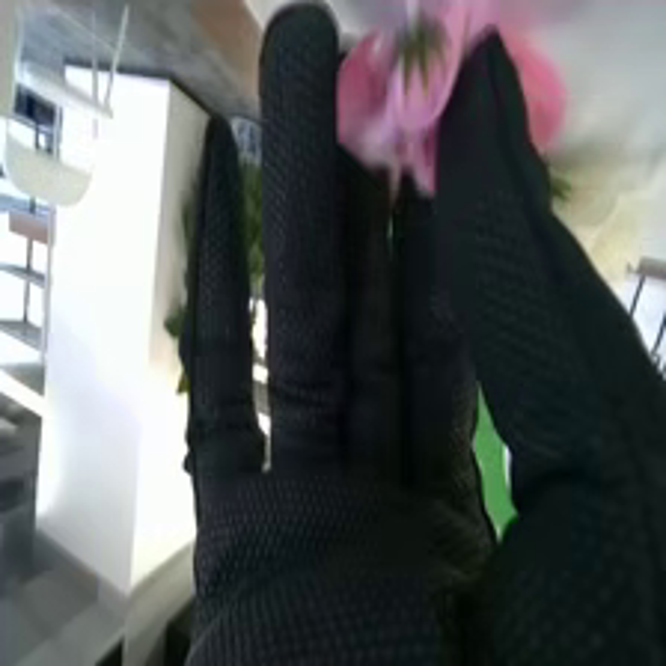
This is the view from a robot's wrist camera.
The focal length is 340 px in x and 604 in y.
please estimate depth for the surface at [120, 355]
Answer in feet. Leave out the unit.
8.2
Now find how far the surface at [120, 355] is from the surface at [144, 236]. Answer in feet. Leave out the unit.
1.7
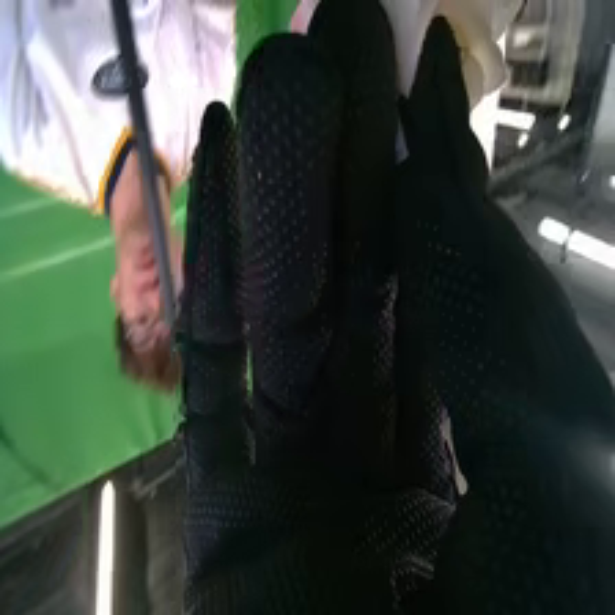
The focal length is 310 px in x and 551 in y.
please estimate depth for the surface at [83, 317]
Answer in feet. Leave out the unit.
3.7
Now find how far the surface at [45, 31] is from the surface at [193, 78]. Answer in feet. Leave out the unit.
0.8
